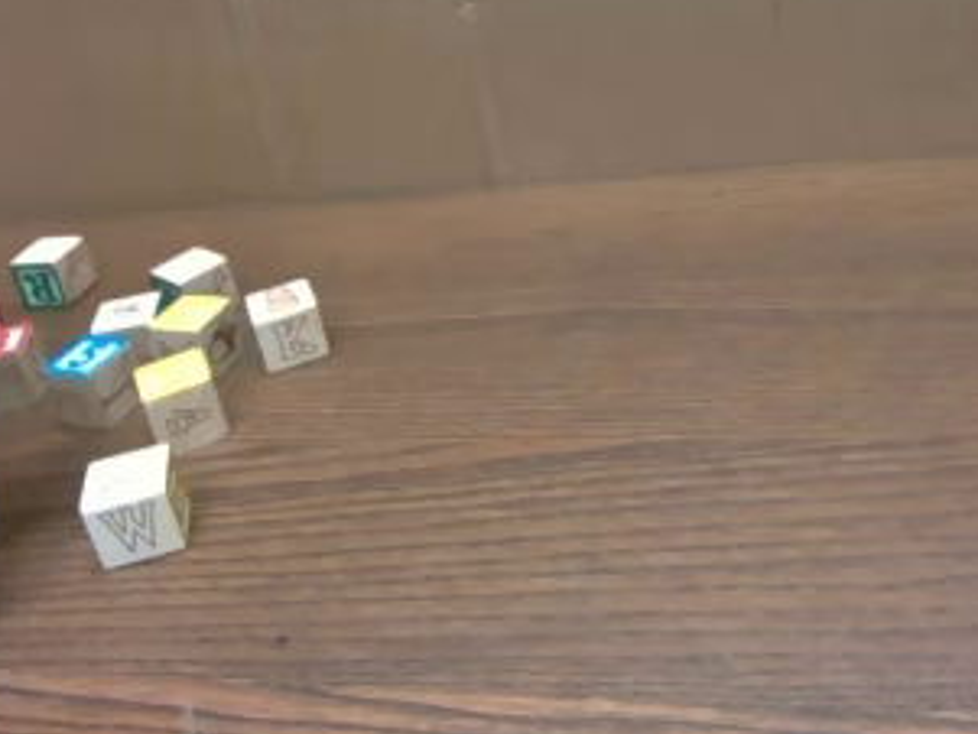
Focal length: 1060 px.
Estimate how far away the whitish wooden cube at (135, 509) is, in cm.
38.7
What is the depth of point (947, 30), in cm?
57.0
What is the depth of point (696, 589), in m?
0.34
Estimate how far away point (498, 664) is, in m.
0.32
